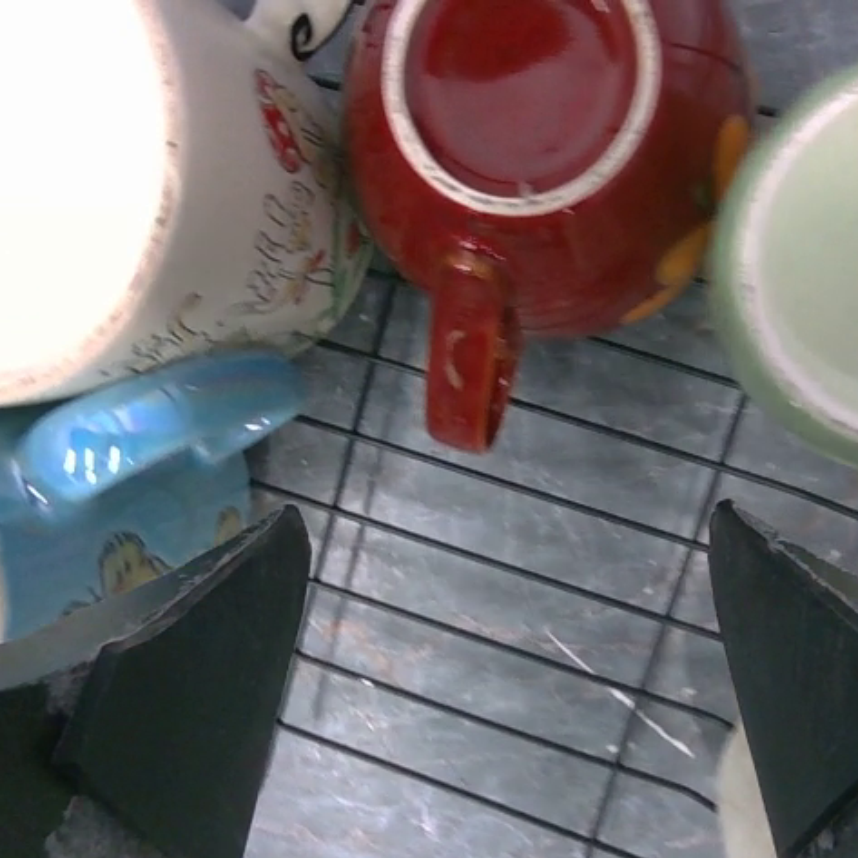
(1) When shrinking the frame from the left edge only, which survives the crop longest, the cream mug at pixel <51, 216> or the dark red mug at pixel <548, 117>?
Solution: the dark red mug
(2) To avoid crossing, the arm entering from the image's left edge should take which object, the dark red mug at pixel <548, 117> or the cream mug at pixel <51, 216>?
Solution: the cream mug
